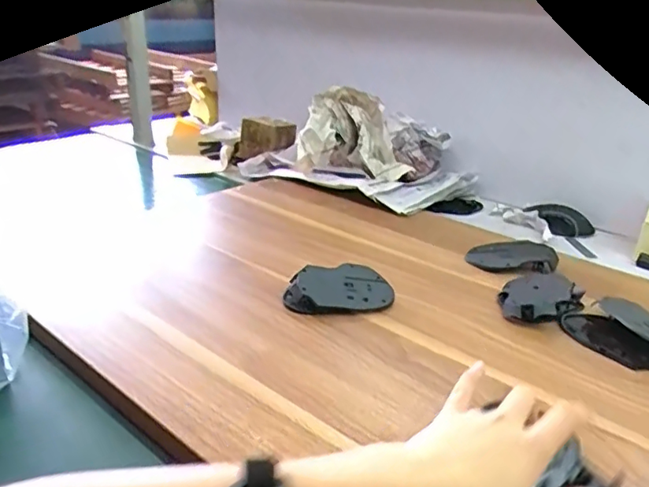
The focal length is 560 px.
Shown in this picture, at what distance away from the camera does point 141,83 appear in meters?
1.463

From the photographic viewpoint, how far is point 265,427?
0.453 m

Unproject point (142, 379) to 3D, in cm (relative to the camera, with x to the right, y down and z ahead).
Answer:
(-16.5, 12.3, 50.9)

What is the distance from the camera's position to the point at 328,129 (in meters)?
1.050

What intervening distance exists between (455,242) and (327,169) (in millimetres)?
326

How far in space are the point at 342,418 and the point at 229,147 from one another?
0.896 meters

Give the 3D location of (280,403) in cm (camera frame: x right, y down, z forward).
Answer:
(-3.7, 13.6, 47.5)

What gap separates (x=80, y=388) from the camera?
51.5 cm

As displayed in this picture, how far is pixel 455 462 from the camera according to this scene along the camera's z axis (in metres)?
0.344

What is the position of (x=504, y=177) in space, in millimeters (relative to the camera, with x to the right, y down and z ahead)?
(357, -130, 1110)

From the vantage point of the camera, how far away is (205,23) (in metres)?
2.305

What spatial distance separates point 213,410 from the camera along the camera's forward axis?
46.5cm

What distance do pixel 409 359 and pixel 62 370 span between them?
12.98 inches

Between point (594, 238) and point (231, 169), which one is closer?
point (594, 238)

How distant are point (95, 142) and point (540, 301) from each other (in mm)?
1081

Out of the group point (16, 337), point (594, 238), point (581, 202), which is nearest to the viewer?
point (16, 337)

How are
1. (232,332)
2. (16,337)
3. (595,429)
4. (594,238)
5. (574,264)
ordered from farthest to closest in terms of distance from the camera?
(594,238), (574,264), (232,332), (16,337), (595,429)

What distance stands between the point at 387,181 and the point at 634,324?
52.1cm

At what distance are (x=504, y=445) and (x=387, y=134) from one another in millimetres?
804

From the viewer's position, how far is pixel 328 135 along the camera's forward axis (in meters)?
1.049

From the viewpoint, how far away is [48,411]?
51.0cm

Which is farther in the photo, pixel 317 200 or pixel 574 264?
pixel 317 200

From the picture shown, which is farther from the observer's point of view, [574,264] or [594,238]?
[594,238]
